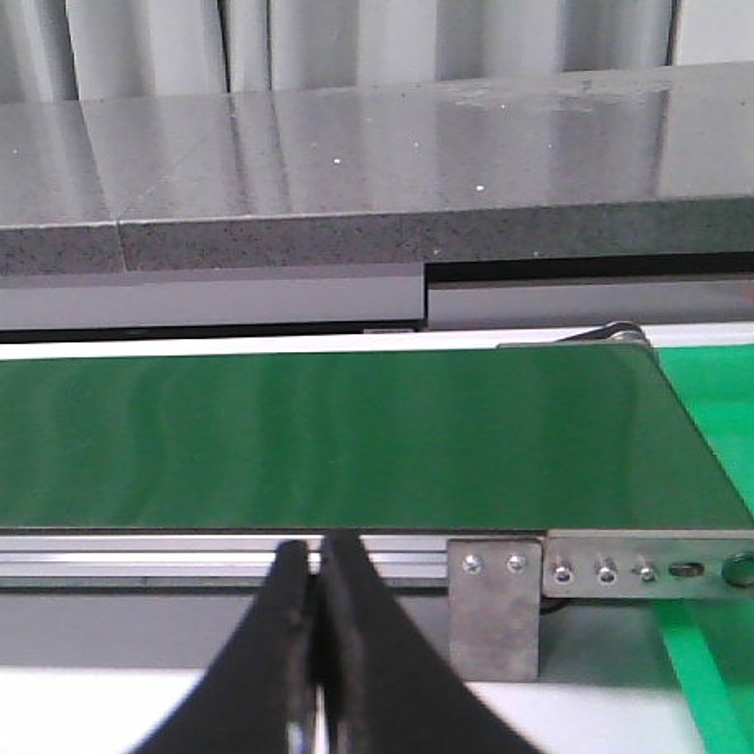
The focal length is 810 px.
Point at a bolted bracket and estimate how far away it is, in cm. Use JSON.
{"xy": [493, 572], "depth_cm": 29.7}
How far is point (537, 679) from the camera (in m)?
0.323
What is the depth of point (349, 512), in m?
0.309
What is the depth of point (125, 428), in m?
0.375
